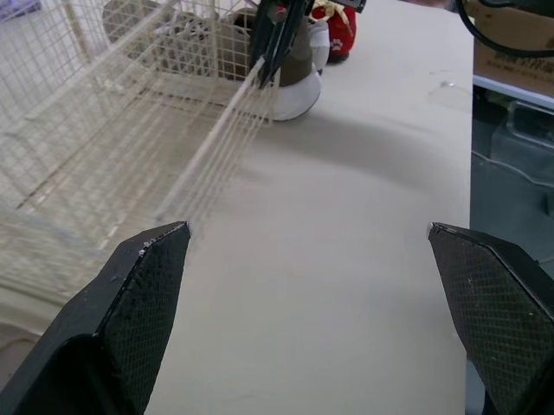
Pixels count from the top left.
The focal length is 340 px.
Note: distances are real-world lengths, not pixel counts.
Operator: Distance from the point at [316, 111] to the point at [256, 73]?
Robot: 14.5 cm
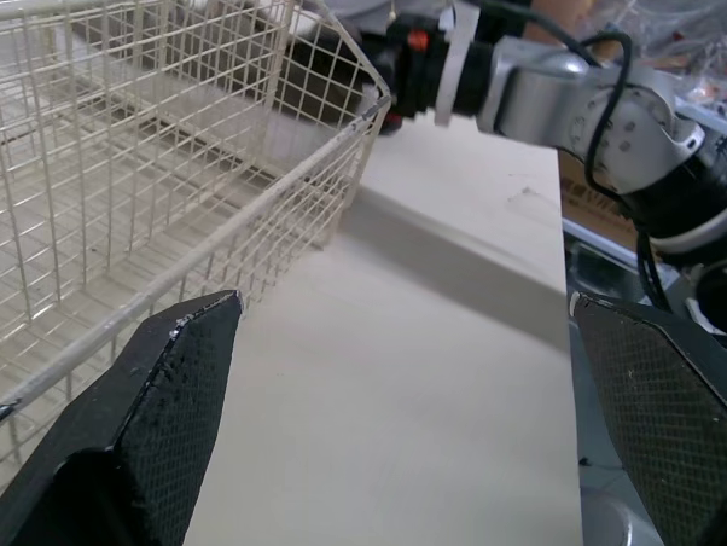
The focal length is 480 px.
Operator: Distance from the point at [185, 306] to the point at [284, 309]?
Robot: 18.5 cm
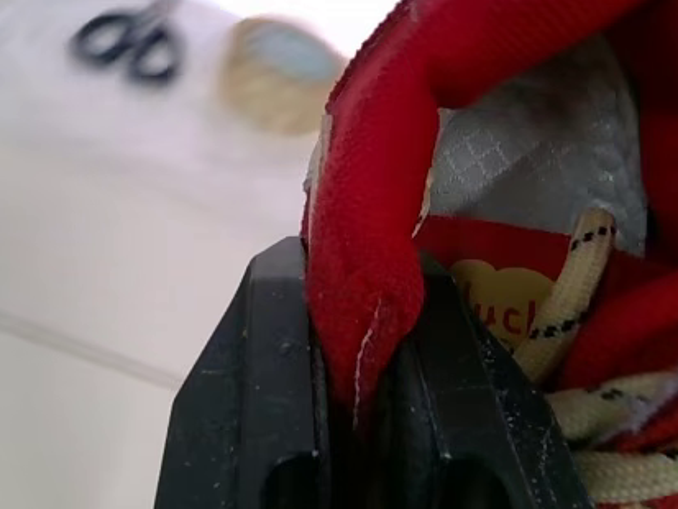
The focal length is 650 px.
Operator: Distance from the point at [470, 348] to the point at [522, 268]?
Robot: 3.0 cm
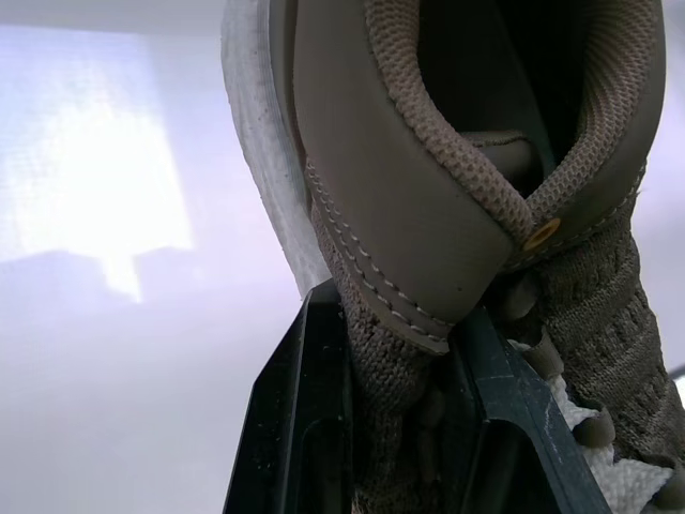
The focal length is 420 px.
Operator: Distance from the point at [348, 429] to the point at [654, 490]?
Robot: 6.6 cm
